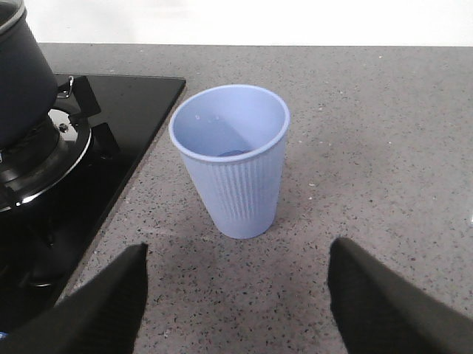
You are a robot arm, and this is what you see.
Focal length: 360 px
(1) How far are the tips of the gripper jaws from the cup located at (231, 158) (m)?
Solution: 0.108
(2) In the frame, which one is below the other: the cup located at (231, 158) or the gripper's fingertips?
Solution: the gripper's fingertips
